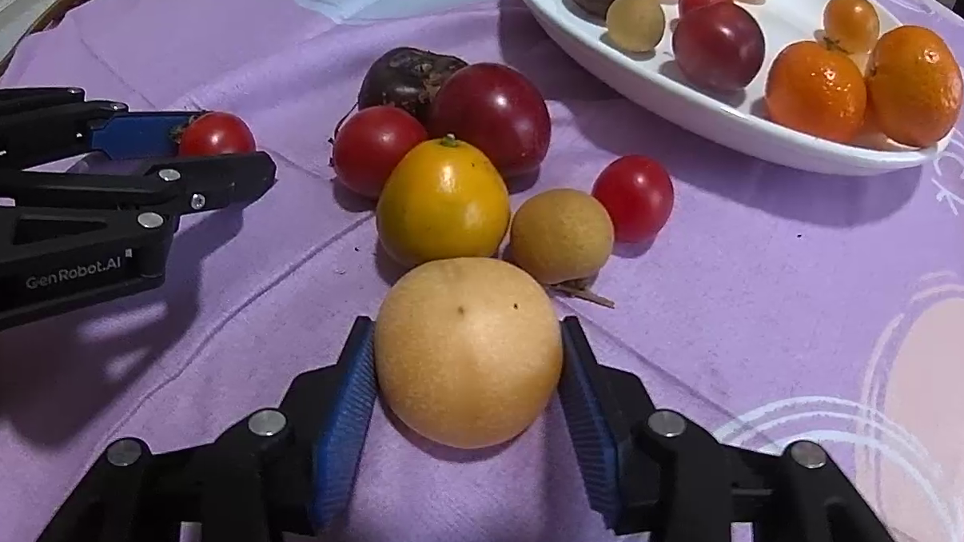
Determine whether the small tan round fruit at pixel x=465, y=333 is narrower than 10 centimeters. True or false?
true
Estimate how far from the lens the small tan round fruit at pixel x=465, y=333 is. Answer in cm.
10.1 centimeters
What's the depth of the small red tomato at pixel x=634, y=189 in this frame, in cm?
13.9 centimeters
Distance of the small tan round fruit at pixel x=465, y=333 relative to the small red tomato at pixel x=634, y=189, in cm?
7.0 centimeters
